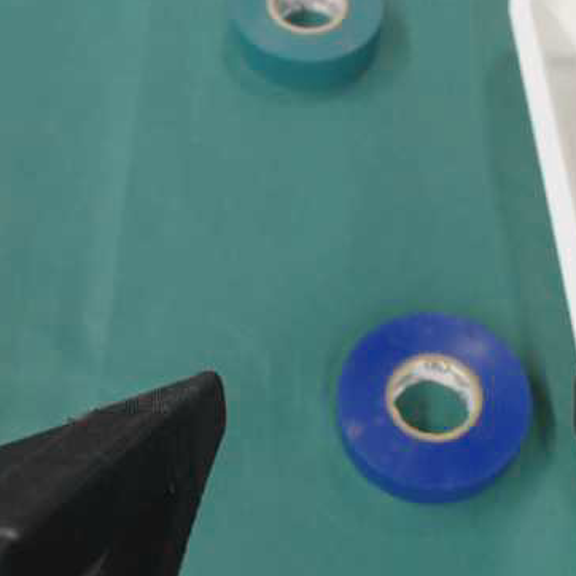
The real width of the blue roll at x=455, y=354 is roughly 7.3 centimeters.
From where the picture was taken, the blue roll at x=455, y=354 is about 40.1 centimeters away.
